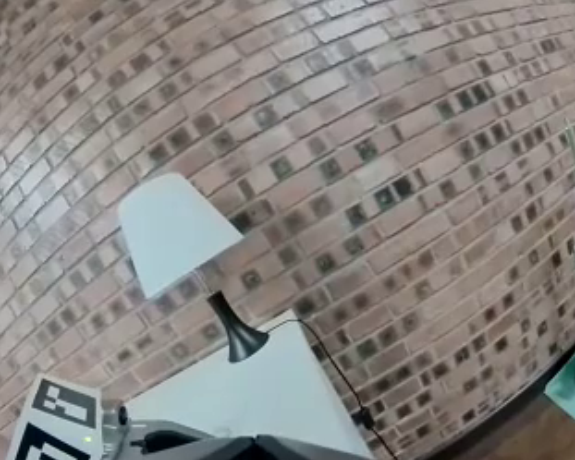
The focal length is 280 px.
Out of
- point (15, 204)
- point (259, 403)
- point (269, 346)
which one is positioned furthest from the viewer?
point (15, 204)

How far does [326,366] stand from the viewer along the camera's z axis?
63.8cm

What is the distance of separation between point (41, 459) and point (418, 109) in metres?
0.878

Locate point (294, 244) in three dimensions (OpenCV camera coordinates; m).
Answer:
(0.017, 0.033, 0.643)

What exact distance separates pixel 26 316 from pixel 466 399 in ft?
4.393

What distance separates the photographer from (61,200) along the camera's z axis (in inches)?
23.43

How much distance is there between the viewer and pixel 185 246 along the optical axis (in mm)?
430

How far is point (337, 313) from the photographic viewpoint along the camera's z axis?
0.646 m

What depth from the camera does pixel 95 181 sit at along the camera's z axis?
1.986ft

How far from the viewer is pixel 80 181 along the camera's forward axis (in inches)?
23.68

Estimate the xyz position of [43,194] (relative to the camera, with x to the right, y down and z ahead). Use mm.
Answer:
(-630, -129, 590)

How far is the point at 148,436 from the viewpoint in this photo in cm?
18.9

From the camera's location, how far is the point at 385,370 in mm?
652

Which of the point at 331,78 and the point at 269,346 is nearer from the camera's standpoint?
the point at 269,346

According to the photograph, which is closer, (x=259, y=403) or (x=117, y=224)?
(x=259, y=403)

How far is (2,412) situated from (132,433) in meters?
1.018

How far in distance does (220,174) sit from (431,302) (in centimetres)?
60.0

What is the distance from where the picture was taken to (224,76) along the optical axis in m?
0.640

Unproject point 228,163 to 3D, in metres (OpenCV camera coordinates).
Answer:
(-0.131, -0.154, 0.635)

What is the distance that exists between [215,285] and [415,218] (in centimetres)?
50.3

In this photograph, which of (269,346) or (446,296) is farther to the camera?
(446,296)

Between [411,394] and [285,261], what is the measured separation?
0.514 m

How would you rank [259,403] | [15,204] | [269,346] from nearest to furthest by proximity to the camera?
[259,403]
[269,346]
[15,204]
